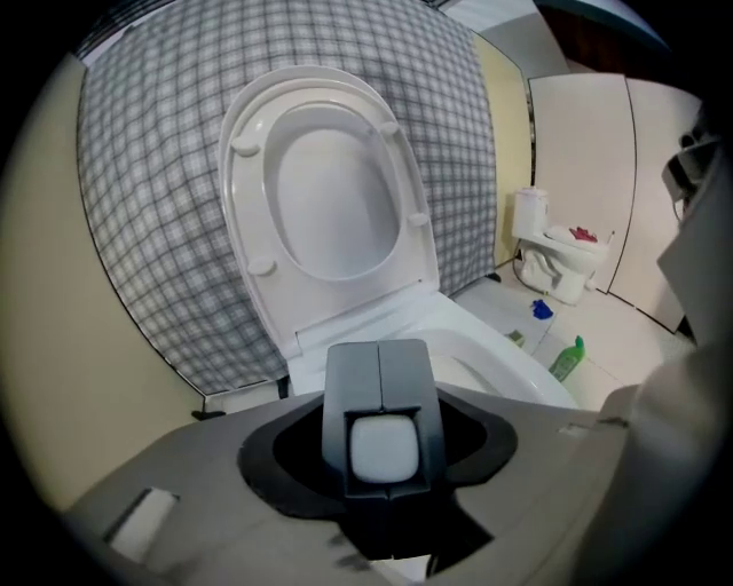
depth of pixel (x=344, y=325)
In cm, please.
Approx. 32.1 centimeters
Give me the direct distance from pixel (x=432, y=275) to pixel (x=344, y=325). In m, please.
Approx. 0.231 meters
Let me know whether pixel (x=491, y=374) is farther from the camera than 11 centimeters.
Yes
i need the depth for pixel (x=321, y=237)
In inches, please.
Approx. 12.3 inches
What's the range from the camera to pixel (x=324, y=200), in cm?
Approx. 29.6 centimeters
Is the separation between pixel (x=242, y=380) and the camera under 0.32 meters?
No
